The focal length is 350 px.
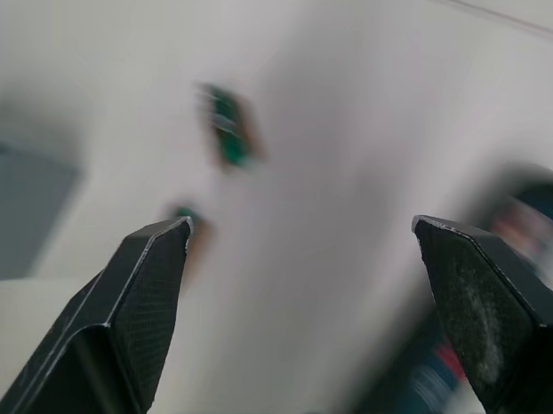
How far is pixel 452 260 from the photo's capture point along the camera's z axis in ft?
0.268

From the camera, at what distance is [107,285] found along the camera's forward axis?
0.064 m

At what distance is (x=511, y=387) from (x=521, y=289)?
0.060 ft

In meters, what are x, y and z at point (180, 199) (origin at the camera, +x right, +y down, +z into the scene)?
(-0.057, -0.004, 0.207)

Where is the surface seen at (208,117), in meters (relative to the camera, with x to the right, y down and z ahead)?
(-0.041, -0.054, 0.212)

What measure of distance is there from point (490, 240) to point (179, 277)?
0.248 feet

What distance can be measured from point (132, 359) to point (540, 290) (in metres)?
0.075

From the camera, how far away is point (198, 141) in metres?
0.210

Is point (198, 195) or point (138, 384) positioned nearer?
point (138, 384)

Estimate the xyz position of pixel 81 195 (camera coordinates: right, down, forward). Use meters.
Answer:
(-0.124, -0.007, 0.221)

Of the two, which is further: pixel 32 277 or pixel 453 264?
pixel 32 277

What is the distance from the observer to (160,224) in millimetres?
97

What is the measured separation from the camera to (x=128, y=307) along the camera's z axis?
6.3 centimetres

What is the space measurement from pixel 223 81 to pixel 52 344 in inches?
7.34

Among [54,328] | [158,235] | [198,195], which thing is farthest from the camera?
[198,195]

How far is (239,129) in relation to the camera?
0.680 ft

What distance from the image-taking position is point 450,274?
0.083 meters

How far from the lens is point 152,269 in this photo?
7.3 centimetres

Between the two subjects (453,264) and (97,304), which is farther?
(453,264)

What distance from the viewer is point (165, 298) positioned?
0.081m

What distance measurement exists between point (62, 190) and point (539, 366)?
0.248 meters

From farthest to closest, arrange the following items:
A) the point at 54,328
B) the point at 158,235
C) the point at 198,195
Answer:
the point at 198,195 > the point at 158,235 > the point at 54,328

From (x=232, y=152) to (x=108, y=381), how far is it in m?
0.158
